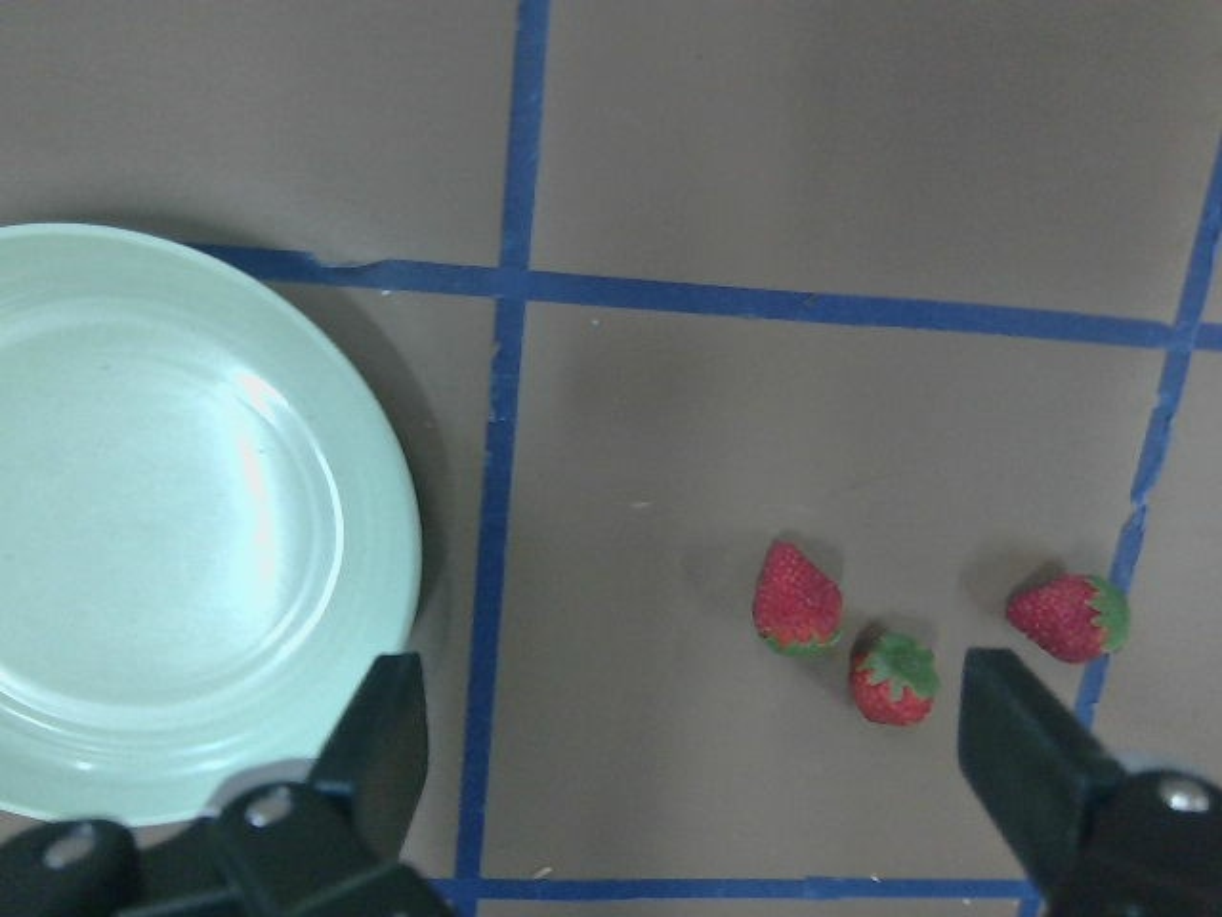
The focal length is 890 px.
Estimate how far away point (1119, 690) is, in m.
0.358
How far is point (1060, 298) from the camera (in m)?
0.311
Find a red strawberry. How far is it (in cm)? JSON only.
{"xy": [795, 612], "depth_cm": 30.2}
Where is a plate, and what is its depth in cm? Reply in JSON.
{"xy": [210, 524], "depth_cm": 29.4}
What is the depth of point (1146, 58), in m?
0.294
